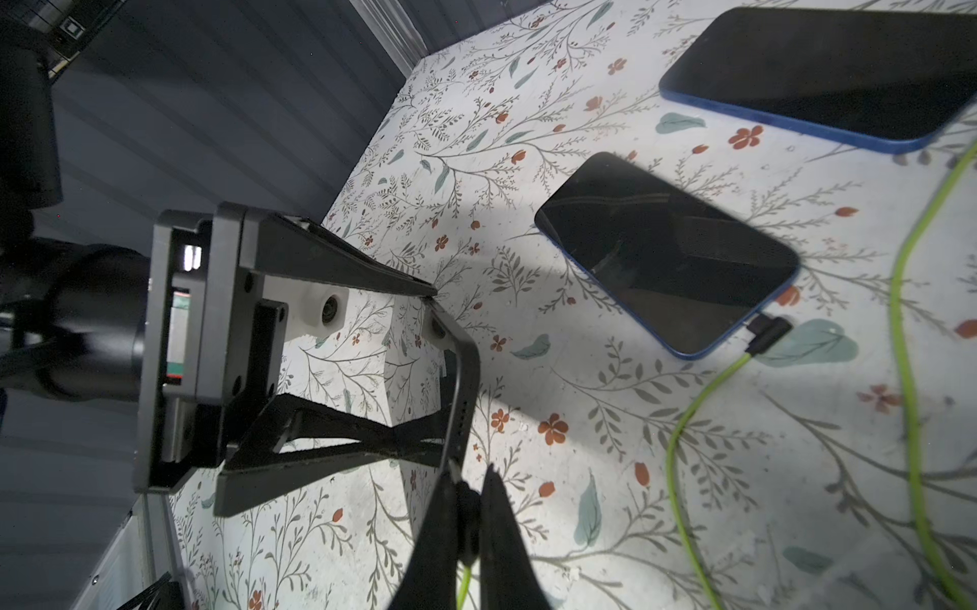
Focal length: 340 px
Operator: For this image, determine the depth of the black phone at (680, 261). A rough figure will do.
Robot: 19 centimetres
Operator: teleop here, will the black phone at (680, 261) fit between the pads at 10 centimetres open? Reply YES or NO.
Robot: YES
